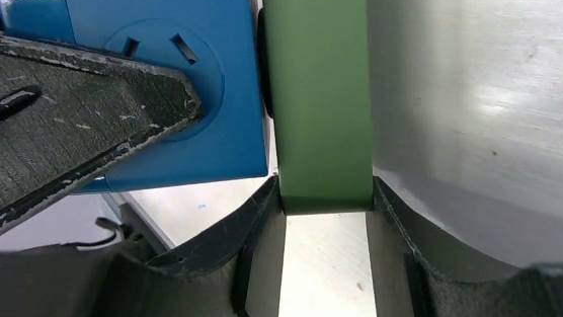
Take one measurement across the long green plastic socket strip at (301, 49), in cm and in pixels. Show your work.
Physical span ~ 2.8 cm
Edge pixels: (266, 51), (366, 47)
Span in pixels = sqrt((366 - 266)**2 + (51 - 47)**2) = 100 px
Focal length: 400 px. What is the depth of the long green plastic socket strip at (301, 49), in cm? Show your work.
Depth = focal length * physical span / span in pixels = 400 * 2.8 / 100 = 11.2 cm
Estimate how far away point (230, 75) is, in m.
0.103
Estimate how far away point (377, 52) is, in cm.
14.9
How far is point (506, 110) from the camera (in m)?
0.116
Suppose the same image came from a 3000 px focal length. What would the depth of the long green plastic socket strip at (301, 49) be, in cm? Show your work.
Depth = focal length * physical span / span in pixels = 3000 * 2.8 / 100 = 84.0 cm
